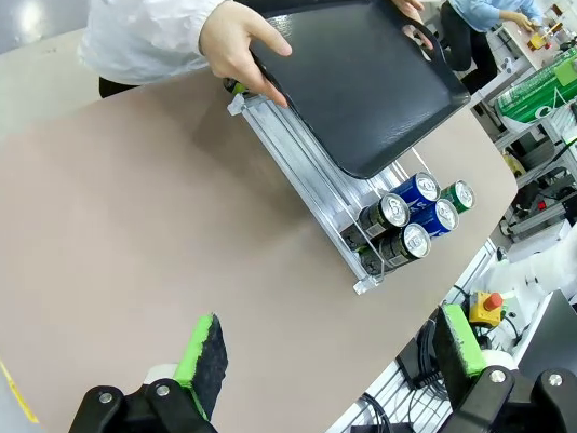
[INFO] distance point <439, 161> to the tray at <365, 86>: 395 millimeters
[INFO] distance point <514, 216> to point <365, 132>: 2450 millimeters
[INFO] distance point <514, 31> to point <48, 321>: 2436 millimeters
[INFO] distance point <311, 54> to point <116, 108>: 306 millimeters
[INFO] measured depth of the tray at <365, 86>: 536 millimeters
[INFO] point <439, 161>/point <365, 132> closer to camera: point <365, 132>
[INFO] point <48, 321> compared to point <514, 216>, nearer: point <48, 321>
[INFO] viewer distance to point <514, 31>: 1810 millimeters
